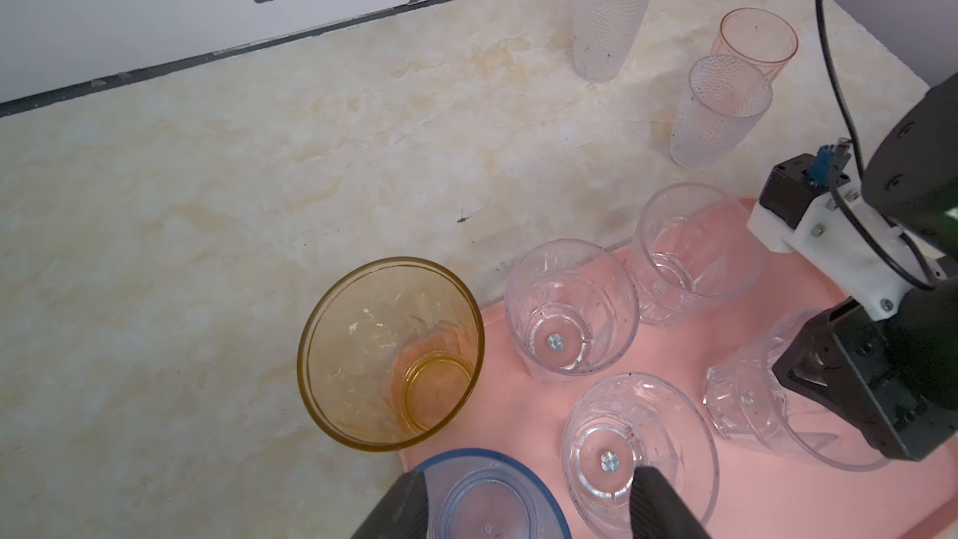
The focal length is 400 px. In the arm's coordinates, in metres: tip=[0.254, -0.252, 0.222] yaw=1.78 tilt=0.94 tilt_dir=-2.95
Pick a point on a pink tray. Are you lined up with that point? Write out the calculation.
Pink tray: pixel (832, 525)
Where the gripper would land if lowered vertically: (517, 493)
Error right in the image ≈ 0.223 m
Error up in the image ≈ -0.024 m
Image right, in the arm's axes = (cos(yaw), sin(yaw)) = (cos(1.78), sin(1.78)) = (-0.208, 0.978)
Image up, in the arm's axes = (-sin(yaw), cos(yaw)) = (-0.978, -0.208)
Move = error right × image right + error up × image up = 0.223 × (-0.208, 0.978) + (-0.024) × (-0.978, -0.208) = (-0.023, 0.223) m
Goal = tip + move = (0.254, -0.252) + (-0.023, 0.223) = (0.231, -0.029) m
Length of the move = √((-0.023)² + 0.223²) = 0.224 m
Lined up (within 0.02 m)? 0.224 ≥ 0.02, so no
